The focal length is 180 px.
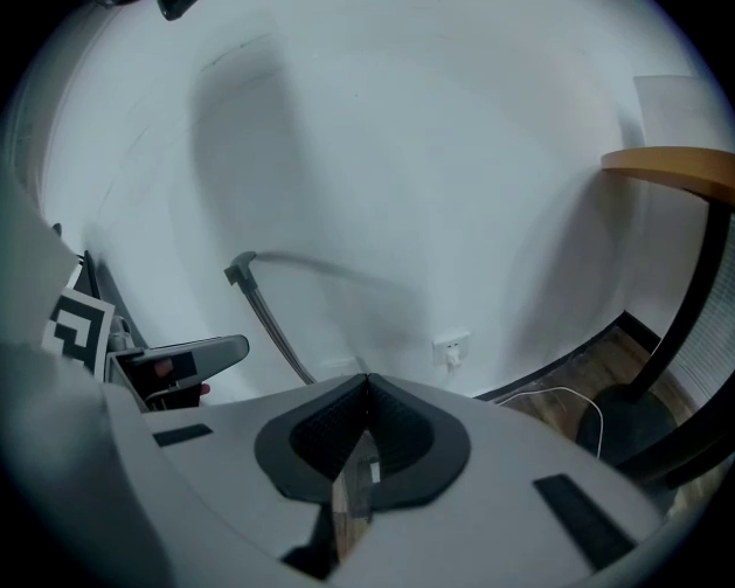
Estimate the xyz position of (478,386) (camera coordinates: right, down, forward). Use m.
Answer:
(0.359, 0.302, 0.477)

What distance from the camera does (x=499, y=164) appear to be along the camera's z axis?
20.2cm

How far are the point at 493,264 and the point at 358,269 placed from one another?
0.25m

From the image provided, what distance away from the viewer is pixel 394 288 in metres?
0.30

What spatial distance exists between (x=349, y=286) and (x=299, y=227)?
0.415ft

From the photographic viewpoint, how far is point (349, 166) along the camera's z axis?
21.3cm

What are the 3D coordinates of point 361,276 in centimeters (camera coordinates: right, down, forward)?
(-1.0, -2.9, 29.2)

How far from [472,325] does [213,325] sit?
59.9 cm

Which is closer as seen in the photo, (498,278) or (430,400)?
(430,400)

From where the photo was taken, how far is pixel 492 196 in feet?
0.75

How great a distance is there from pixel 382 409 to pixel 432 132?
32.0 cm

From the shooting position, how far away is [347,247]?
268 mm

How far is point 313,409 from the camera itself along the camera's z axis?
66 millimetres

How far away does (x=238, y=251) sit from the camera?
26.4 cm

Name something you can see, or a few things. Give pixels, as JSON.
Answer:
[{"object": "dustpan handle", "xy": [269, 322]}]

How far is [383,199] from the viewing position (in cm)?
23.6

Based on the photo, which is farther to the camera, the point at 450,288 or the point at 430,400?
the point at 450,288

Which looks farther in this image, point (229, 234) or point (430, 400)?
point (229, 234)
